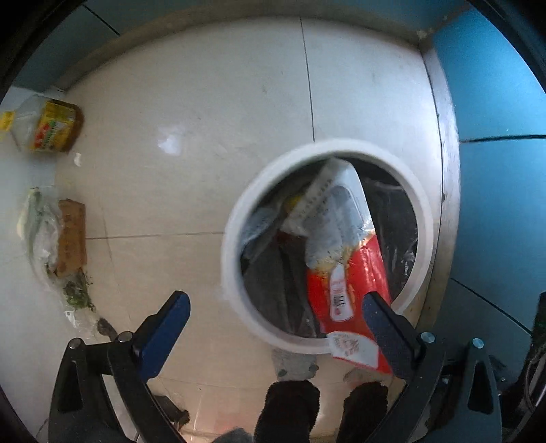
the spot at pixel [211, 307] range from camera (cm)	50.7
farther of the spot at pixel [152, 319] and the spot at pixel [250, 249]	spot at pixel [250, 249]
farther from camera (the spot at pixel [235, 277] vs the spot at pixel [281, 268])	spot at pixel [281, 268]
